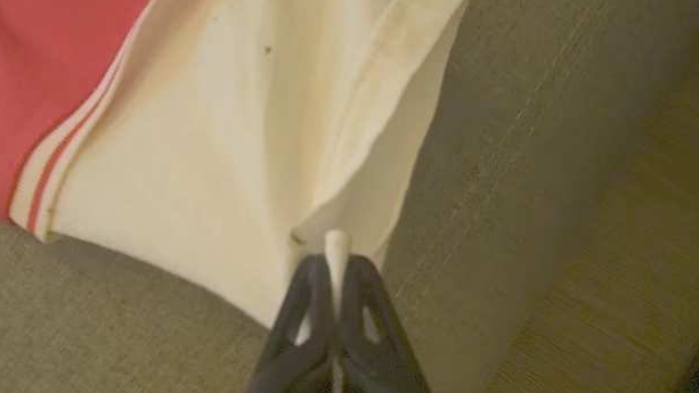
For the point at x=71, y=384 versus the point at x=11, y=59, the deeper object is the point at x=11, y=59.
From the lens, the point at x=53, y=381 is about 174 mm away.
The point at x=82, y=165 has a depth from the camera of 177 mm.
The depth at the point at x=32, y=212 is 179 mm.
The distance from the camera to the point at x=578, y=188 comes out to 214 mm.
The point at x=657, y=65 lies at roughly 239 mm from the camera.
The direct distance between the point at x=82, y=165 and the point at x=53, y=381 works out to 71 mm.
